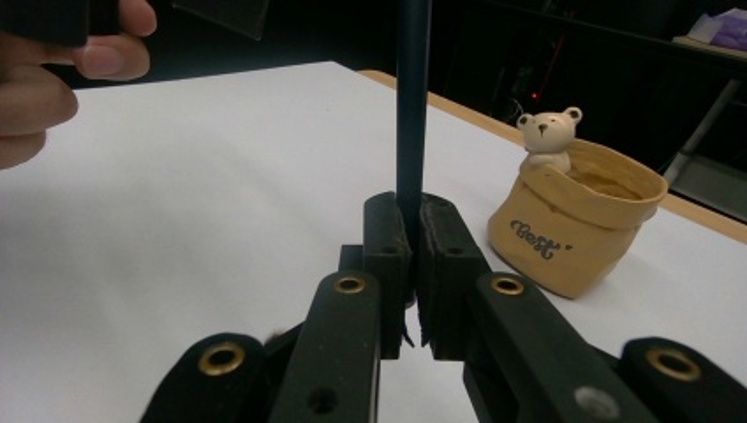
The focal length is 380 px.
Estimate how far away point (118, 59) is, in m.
0.151
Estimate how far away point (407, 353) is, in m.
0.198
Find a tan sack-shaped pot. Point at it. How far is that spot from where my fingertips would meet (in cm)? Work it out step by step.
Where the fingertips would meet: at (402, 240), depth ≈ 11.2 cm
Tan sack-shaped pot: at (569, 217), depth ≈ 21.3 cm
Ahead = object depth - fingertip depth = 21.3 - 11.2 = 10.1 cm
Right of the fingertips ≈ 10.2 cm
Down from the fingertips ≈ -0.5 cm
Total distance = sqrt(ahead^2 + right^2 + down^2) = sqrt(10.1^2 + 10.2^2 + (-0.5)^2) = 14.4 cm
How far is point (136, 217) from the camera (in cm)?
26.0
